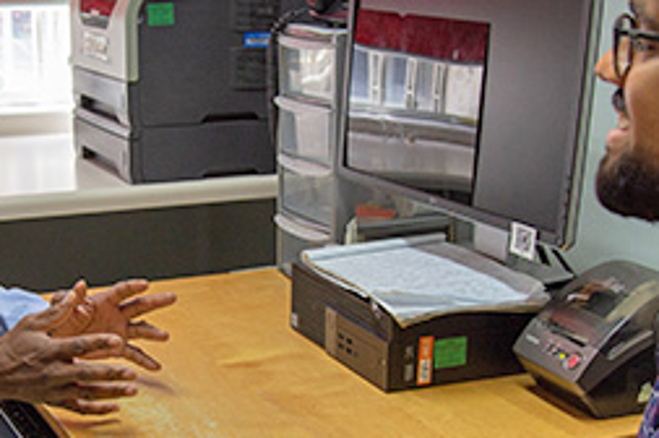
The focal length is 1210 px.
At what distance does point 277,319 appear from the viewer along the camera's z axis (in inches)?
77.0

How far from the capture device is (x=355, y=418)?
155cm

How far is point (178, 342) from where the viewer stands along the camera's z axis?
72.1 inches

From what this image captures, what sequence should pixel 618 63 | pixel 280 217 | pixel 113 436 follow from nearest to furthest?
pixel 618 63
pixel 113 436
pixel 280 217

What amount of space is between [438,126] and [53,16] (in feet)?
6.35

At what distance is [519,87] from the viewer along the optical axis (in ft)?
5.45

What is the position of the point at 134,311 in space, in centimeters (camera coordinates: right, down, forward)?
(-29, 14, 176)

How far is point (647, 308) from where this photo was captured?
5.20ft

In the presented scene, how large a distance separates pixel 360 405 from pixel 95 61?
134cm

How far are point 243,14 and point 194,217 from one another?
35.4 inches

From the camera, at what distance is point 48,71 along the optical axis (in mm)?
3487

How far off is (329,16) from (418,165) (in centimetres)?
43

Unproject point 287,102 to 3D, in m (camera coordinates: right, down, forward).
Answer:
(-0.08, -0.21, 2.23)

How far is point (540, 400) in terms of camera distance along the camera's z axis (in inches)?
64.7

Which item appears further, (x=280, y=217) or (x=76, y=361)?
(x=280, y=217)

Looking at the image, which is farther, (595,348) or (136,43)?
(136,43)

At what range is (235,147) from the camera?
260cm

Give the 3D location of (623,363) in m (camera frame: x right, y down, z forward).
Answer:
(0.37, 0.18, 1.57)

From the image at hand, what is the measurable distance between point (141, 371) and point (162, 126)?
3.02 ft

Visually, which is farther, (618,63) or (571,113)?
(571,113)

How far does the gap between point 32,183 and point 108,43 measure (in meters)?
0.34

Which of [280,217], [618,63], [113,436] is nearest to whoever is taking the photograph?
[618,63]

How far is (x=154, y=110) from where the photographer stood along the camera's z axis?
251 centimetres
